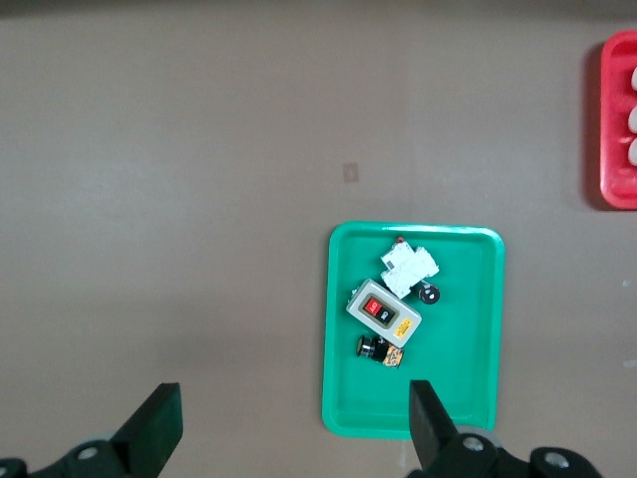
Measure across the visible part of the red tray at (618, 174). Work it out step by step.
True size ~ 25.9 cm
Edges: (618, 33), (618, 207)
Size in the image = 207 - 33 = 174 px
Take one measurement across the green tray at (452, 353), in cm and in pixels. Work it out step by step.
True size ~ 26.3 cm
Edges: (327, 328), (500, 335)
Size in the image = sqrt((500 - 327)**2 + (335 - 328)**2) = 173 px
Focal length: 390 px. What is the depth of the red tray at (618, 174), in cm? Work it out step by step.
Distance from the camera = focal length * true size / size in the image = 390 * 25.9 / 174 = 58.1 cm
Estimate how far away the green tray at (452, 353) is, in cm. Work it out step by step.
Distance from the camera = focal length * true size / size in the image = 390 * 26.3 / 173 = 59.3 cm
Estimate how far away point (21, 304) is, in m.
0.622
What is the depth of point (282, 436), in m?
0.618
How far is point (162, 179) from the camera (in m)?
0.612
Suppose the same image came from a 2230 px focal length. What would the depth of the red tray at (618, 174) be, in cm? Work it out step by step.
Distance from the camera = focal length * true size / size in the image = 2230 * 25.9 / 174 = 331.9 cm
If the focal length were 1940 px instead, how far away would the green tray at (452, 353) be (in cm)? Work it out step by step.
Distance from the camera = focal length * true size / size in the image = 1940 * 26.3 / 173 = 294.9 cm
